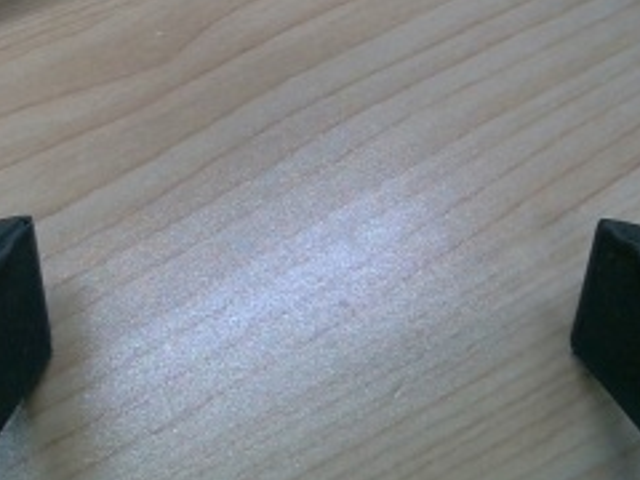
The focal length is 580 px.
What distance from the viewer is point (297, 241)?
0.349ft

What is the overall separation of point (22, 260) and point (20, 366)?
1.4 cm

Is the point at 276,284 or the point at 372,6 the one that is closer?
the point at 276,284

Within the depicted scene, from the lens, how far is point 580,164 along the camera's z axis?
0.390 ft

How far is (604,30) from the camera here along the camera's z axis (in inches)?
5.29

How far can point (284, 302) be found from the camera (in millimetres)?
101

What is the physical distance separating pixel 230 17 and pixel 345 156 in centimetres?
4.3

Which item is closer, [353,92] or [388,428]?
[388,428]

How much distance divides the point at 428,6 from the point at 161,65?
0.061 meters

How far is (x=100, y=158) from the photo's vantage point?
0.360 ft

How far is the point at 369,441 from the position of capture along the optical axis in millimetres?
93

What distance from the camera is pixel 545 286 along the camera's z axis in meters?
0.107

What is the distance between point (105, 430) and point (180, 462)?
13 mm

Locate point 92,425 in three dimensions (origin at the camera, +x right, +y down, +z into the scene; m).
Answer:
(-0.037, 0.030, 0.090)

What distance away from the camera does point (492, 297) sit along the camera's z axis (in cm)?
10.5

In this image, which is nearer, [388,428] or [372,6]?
[388,428]

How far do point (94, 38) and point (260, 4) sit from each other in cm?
3.7

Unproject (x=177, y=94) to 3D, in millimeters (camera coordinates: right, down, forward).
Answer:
(-29, -30, 118)

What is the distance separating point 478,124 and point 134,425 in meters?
0.087

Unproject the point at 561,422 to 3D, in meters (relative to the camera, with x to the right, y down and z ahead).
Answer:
(0.039, 0.030, 0.097)

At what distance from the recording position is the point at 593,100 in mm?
126
